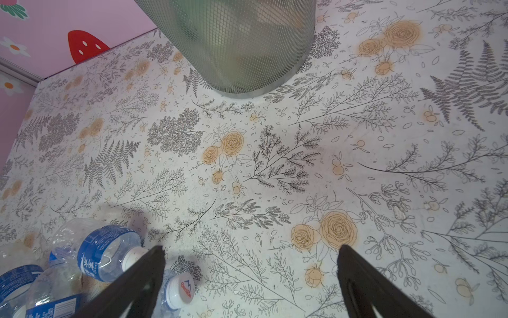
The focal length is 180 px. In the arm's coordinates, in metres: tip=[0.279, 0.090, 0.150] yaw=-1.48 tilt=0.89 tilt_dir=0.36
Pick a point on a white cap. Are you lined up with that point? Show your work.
White cap: at (178, 292)
Spot straight below the gripper: (288, 244)
Gap right in the image ≈ -0.124 m
Gap up in the image ≈ -0.049 m
Image right, in the arm's axes = (cos(yaw), sin(yaw)) = (cos(-1.48), sin(-1.48)) = (0.091, -0.996)
Image up, in the arm's axes = (-sin(yaw), cos(yaw)) = (0.996, 0.091)
Move = gap right × image right + gap up × image up = -0.124 × (0.091, -0.996) + (-0.049) × (0.996, 0.091) = (-0.060, 0.119) m
Target = tip + move = (0.279, 0.090) + (-0.060, 0.119) = (0.219, 0.209) m
Distance to move = √((-0.060)² + 0.119²) = 0.133 m
Lined up (within 0.02 m)? 0.133 ≥ 0.02, so no
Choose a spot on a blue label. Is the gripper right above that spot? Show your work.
Blue label: at (98, 241)
Spot straight below the gripper: (288, 244)
Gap right in the image ≈ -0.249 m
Gap up in the image ≈ 0.001 m
Image right, in the arm's axes = (cos(yaw), sin(yaw)) = (cos(-1.48), sin(-1.48)) = (0.091, -0.996)
Image up, in the arm's axes = (-sin(yaw), cos(yaw)) = (0.996, 0.091)
Move = gap right × image right + gap up × image up = -0.249 × (0.091, -0.996) + 0.001 × (0.996, 0.091) = (-0.022, 0.248) m
Target = tip + move = (0.279, 0.090) + (-0.022, 0.248) = (0.257, 0.338) m
Distance to move = √((-0.022)² + 0.248²) = 0.249 m
Lined up (within 0.02 m)? 0.249 ≥ 0.02, so no
